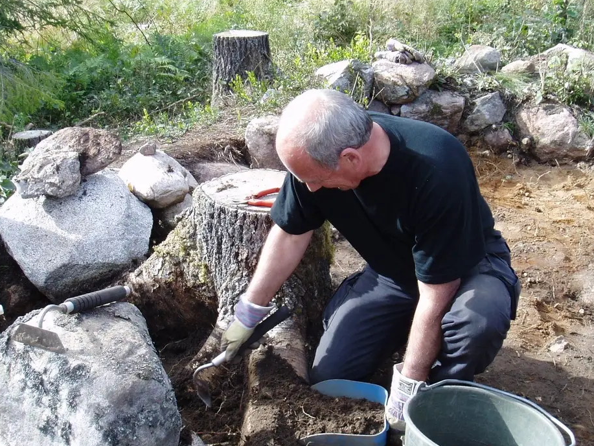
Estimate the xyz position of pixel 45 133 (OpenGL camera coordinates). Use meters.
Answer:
(-2.07, 0.73, -5.00)

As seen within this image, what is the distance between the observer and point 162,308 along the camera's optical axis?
3386mm

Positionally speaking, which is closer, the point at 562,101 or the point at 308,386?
the point at 308,386

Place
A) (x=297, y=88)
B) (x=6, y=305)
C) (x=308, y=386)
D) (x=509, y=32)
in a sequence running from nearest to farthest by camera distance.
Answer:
(x=308, y=386) → (x=6, y=305) → (x=297, y=88) → (x=509, y=32)

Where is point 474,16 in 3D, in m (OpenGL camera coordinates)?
(2.16, 2.51, -7.39)

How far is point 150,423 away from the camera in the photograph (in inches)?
70.6

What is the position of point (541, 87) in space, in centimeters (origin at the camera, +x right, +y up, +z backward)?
(228, 126, -561)

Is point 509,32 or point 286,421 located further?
point 509,32

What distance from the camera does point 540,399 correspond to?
2.70m

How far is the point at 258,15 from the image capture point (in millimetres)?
8398

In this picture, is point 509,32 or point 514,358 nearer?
point 514,358

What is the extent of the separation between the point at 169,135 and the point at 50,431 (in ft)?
12.1

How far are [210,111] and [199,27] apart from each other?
3.67 m

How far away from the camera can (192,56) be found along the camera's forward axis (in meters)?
7.20

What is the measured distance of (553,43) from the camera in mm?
6599

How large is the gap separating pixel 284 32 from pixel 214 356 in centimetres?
548

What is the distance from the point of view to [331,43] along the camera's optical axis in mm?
6478

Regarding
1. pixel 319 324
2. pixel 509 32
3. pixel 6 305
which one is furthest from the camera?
pixel 509 32

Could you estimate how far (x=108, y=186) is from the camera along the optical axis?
12.3 ft

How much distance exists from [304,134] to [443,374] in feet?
3.60

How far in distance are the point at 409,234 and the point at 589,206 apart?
10.1 feet

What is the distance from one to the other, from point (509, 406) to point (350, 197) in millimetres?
972

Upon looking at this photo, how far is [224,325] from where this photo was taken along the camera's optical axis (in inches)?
115
